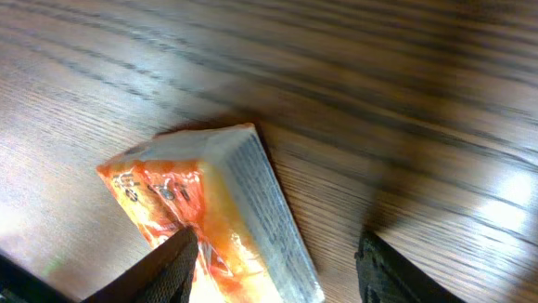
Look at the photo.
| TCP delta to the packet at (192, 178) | Left by 2 centimeters, up by 3 centimeters and back by 0 centimeters |
